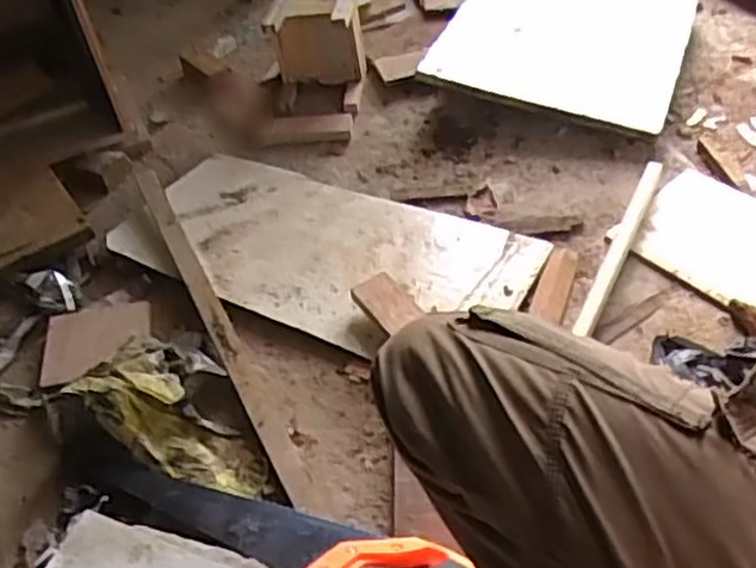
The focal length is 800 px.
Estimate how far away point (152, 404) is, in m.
0.85
